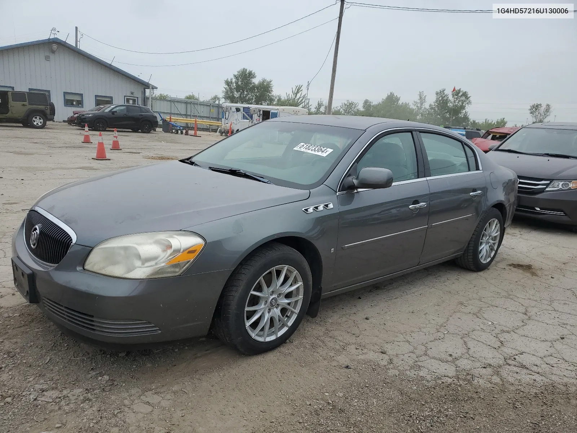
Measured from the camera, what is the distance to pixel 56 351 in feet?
9.43

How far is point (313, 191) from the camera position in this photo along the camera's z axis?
3.28 metres

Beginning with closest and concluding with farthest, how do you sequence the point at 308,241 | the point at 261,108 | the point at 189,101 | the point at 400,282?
the point at 308,241 < the point at 400,282 < the point at 261,108 < the point at 189,101

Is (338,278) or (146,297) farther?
(338,278)

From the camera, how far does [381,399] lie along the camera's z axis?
2689mm

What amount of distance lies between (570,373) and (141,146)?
16.9 meters

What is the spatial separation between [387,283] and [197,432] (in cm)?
274

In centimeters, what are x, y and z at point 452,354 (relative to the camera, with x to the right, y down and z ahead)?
(117, 99, 329)

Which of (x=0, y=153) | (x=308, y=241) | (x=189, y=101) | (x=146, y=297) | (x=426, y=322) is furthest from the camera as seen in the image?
(x=189, y=101)

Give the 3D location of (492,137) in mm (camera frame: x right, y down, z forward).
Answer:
(6964, -2695, 15727)

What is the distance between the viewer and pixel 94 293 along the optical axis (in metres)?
2.41

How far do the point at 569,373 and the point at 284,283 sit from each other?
6.71 feet

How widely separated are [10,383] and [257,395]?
4.47 feet

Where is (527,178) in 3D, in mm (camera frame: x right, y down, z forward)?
(3745, -601, 7195)

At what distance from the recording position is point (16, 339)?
2967mm

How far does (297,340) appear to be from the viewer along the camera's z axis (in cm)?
330

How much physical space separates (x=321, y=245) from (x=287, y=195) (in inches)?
16.9

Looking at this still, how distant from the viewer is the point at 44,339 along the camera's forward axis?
299 centimetres

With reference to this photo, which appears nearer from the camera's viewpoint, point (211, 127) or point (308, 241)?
point (308, 241)

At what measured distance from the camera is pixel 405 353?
325cm

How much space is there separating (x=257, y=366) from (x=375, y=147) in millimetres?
1982

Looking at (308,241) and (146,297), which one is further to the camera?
(308,241)

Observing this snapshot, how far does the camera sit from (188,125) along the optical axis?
41.0m
